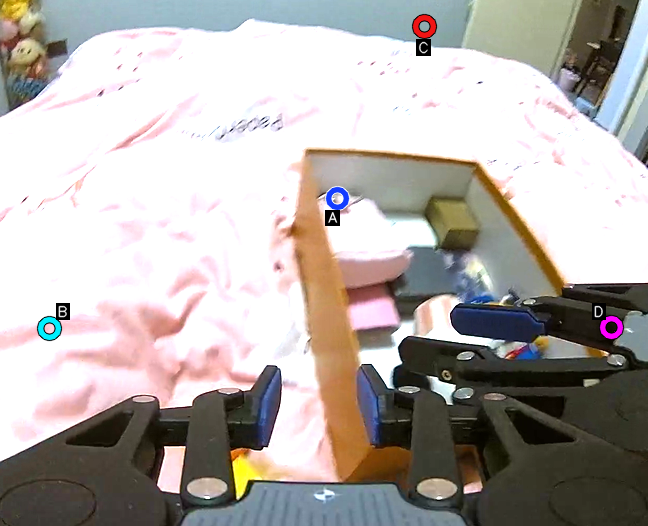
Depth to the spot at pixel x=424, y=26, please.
1795 mm

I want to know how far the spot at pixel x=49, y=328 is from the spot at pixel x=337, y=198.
292 mm

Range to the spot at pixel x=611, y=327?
145 mm

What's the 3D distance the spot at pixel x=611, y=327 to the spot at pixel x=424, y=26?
2148 mm

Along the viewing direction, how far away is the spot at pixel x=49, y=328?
198 mm

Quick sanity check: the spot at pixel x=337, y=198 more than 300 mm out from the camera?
Yes

